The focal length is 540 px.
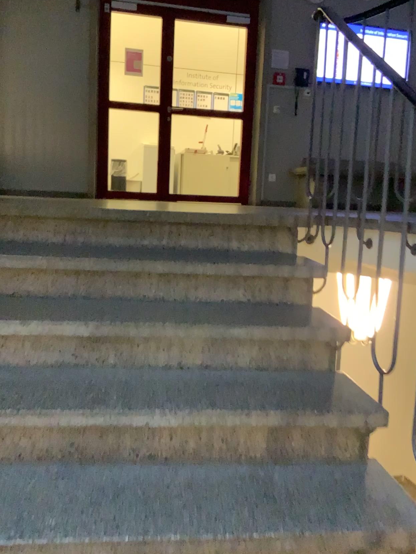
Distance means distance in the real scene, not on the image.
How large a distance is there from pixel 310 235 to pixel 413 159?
524 mm

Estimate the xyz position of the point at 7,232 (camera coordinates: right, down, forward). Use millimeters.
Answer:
(-814, -179, 2156)

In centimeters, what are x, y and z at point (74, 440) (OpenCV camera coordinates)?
(-36, 45, 148)

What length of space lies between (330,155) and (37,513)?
1.76 m

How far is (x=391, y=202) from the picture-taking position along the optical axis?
224 cm

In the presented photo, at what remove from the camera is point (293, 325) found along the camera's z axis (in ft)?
6.10

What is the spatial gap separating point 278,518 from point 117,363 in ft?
2.39

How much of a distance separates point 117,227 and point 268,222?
65 cm

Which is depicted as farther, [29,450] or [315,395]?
[315,395]

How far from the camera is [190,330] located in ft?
5.85

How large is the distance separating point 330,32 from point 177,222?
1.04 metres

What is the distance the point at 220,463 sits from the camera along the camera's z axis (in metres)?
1.53

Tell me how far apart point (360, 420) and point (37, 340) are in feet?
3.34

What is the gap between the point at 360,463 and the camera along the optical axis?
5.15 ft

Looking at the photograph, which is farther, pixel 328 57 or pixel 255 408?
pixel 328 57

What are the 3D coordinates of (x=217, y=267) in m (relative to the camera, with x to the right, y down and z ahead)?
(0.04, -0.04, 2.05)

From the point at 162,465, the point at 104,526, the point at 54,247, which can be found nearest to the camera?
the point at 104,526

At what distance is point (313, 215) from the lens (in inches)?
92.6

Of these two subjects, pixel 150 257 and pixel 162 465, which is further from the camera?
pixel 150 257

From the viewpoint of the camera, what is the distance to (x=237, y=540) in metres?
1.25

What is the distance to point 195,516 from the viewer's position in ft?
4.18

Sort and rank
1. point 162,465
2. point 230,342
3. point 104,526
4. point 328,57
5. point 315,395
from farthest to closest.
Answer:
point 328,57
point 230,342
point 315,395
point 162,465
point 104,526

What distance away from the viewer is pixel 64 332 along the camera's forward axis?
5.63ft
